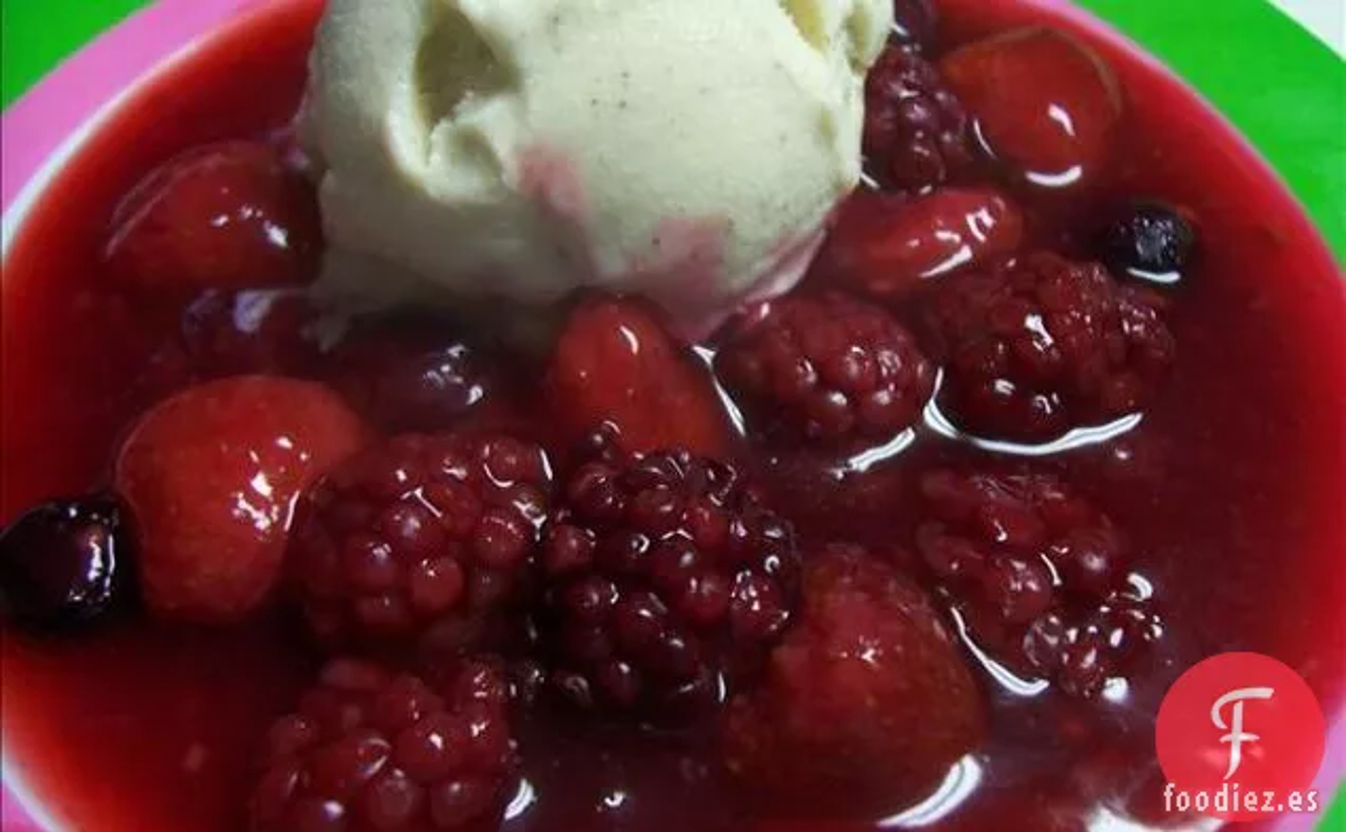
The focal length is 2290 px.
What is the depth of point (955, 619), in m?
0.21
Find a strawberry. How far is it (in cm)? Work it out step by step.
Pixel: (856, 697)
Opposite edges: (798, 811), (911, 583)
Size in pixels = sqrt((911 - 798)^2 + (811 - 583)^2) = 254 px
Real size ≈ 2.2 cm
Distance = focal length * real size / size in pixels = 2290 * 2.2 / 254 = 19.8 cm
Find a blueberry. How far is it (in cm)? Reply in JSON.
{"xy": [1148, 244], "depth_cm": 23.8}
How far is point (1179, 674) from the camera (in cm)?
21.0
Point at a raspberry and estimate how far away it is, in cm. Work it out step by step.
Pixel: (661, 585)
Opposite edges: (610, 708), (714, 462)
Size in pixels = sqrt((714 - 610)^2 + (708 - 462)^2) = 267 px
Real size ≈ 2.3 cm
Distance = focal length * real size / size in pixels = 2290 * 2.3 / 267 = 19.7 cm
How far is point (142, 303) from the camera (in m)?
0.23
